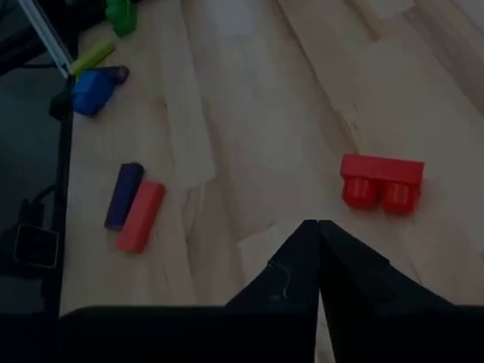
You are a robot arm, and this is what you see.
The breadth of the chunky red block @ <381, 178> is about 0.058 meters.
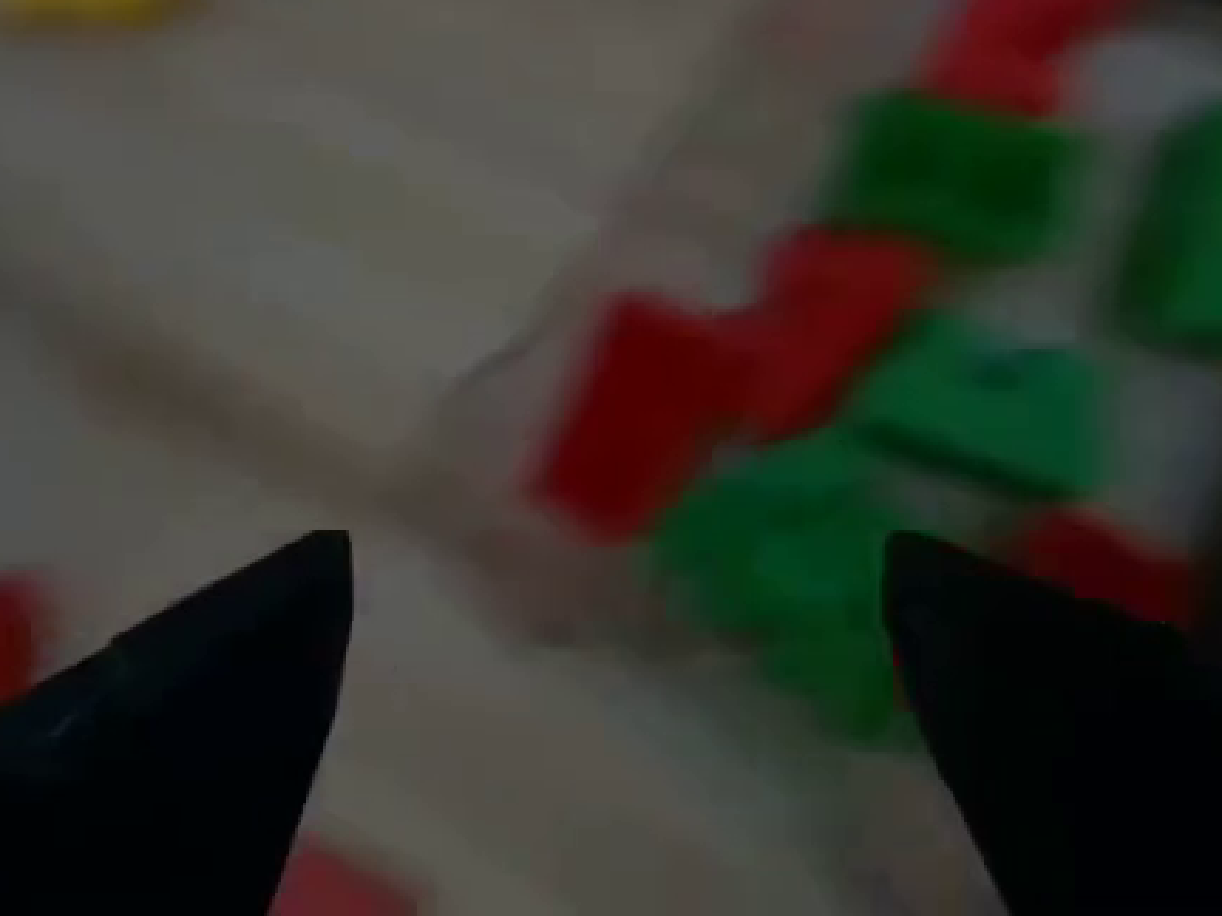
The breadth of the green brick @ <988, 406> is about 0.038 meters.
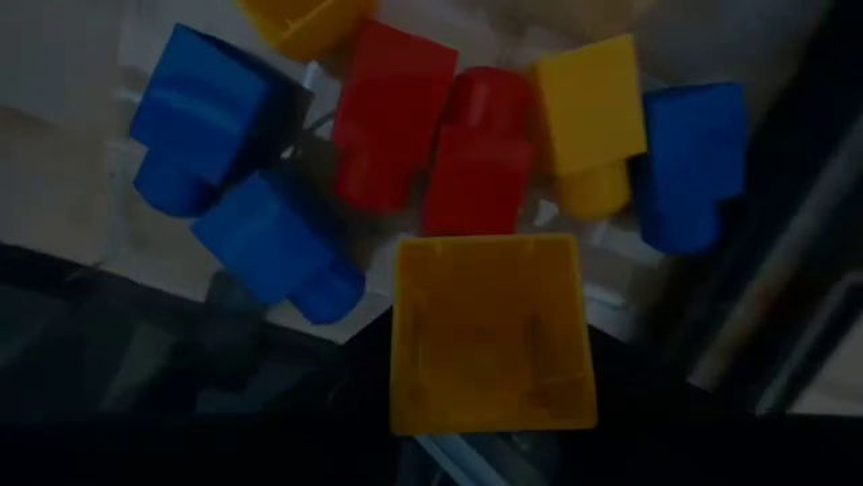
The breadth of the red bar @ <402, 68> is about 0.031 meters.
